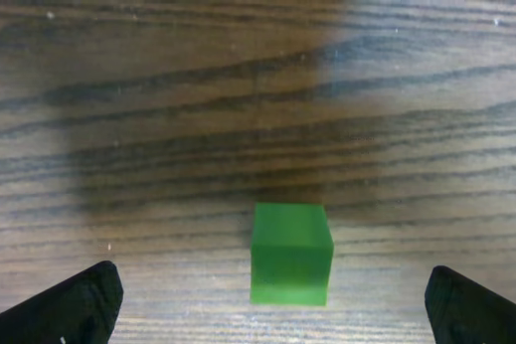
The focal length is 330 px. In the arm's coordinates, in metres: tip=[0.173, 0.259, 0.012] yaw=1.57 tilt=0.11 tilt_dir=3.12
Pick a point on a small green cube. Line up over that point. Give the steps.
Small green cube: at (292, 253)
Spot straight below the gripper: (273, 272)
Gap right in the picture ≈ 0.006 m
Gap up in the picture ≈ 0.007 m
Picture right, in the arm's axes = (cos(yaw), sin(yaw)) = (cos(1.57), sin(1.57)) = (0.001, 1.000)
Picture up, in the arm's axes = (-sin(yaw), cos(yaw)) = (-1.000, 0.001)
Move = gap right × picture right + gap up × picture up = 0.006 × (0.001, 1.000) + 0.007 × (-1.000, 0.001) = (-0.007, 0.006) m
Target = tip + move = (0.173, 0.259) + (-0.007, 0.006) = (0.166, 0.265) m
Distance to move = √((-0.007)² + 0.006²) = 0.009 m
Lined up before the move (within 0.02 m)? 0.009 < 0.02, so yes
